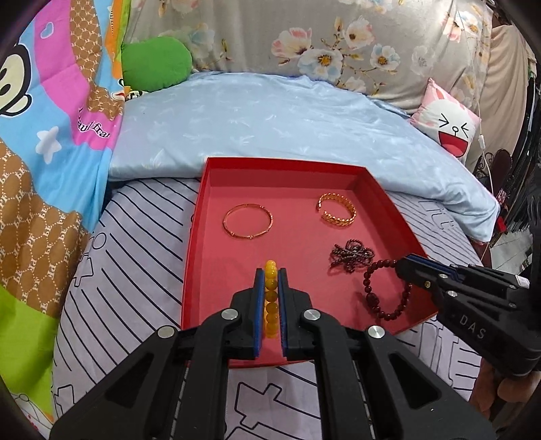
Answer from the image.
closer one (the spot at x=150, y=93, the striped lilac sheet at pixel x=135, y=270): the striped lilac sheet at pixel x=135, y=270
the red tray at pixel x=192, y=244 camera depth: 0.168 metres
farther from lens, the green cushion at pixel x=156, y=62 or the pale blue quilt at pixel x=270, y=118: the green cushion
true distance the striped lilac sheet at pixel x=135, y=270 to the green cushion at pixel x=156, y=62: 0.802 metres
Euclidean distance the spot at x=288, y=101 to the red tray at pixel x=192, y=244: 0.565 metres
